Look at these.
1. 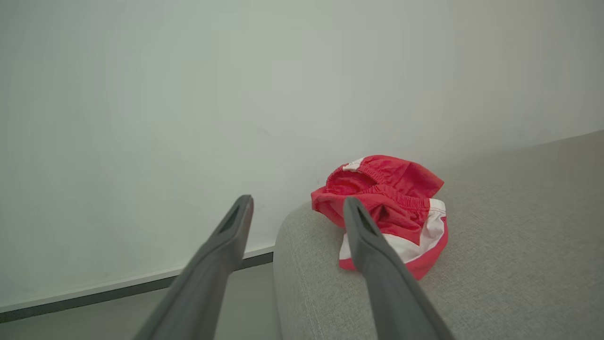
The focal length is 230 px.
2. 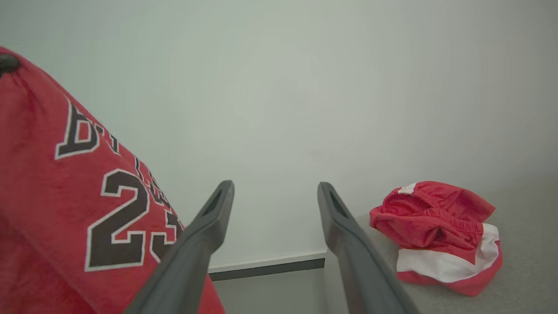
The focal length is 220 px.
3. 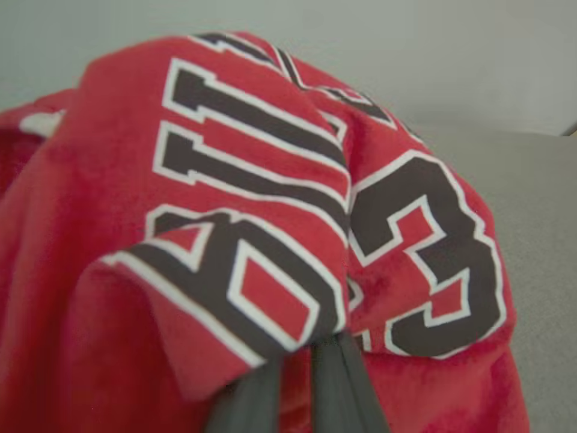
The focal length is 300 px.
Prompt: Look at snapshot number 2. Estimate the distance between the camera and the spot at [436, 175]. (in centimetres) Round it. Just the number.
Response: 66

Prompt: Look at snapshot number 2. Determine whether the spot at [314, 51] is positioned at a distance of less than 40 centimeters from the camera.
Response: no

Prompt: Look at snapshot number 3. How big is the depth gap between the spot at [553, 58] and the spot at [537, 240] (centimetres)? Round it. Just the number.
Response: 31

